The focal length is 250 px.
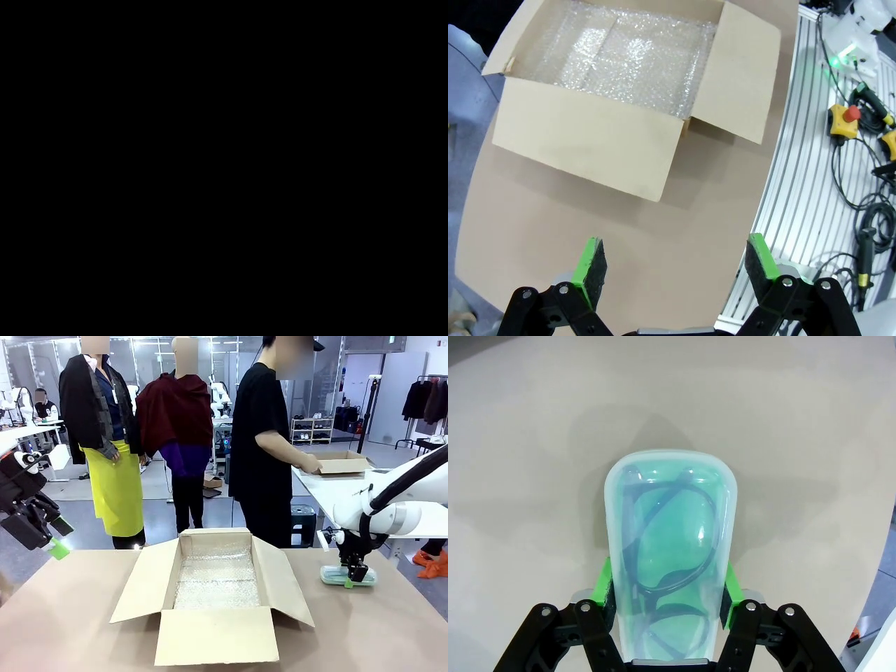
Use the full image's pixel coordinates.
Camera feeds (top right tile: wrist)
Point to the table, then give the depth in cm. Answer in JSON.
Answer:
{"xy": [658, 237], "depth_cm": 43.7}

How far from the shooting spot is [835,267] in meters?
0.557

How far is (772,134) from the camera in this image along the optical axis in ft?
1.514

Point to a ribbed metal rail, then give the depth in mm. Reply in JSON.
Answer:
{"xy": [798, 181], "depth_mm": 600}

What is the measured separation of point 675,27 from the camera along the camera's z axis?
474mm

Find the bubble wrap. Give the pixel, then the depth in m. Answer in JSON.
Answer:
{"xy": [623, 56], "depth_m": 0.472}

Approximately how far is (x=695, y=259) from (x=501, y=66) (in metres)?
0.511

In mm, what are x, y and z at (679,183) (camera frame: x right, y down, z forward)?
(13, 21, 449)

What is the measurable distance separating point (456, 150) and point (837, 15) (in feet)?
7.519

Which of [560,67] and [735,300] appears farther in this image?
[735,300]

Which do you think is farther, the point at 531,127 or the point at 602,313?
the point at 602,313

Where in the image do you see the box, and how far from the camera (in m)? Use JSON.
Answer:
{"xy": [588, 147], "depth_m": 0.374}

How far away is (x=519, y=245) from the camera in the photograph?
1.420ft

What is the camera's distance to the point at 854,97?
2.000 feet

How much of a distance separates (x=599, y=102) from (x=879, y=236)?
32.07 inches

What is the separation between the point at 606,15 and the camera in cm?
48.0

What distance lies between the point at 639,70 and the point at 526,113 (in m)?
0.229

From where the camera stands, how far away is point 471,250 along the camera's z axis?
0.429m

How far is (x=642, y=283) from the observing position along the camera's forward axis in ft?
1.398

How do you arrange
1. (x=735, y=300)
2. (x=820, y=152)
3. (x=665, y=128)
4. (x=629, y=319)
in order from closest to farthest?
1. (x=665, y=128)
2. (x=629, y=319)
3. (x=735, y=300)
4. (x=820, y=152)

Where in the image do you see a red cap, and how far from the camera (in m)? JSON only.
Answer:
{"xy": [845, 116], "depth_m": 0.551}

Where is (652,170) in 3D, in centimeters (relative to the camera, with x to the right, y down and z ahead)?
(-2.8, -0.2, 37.2)
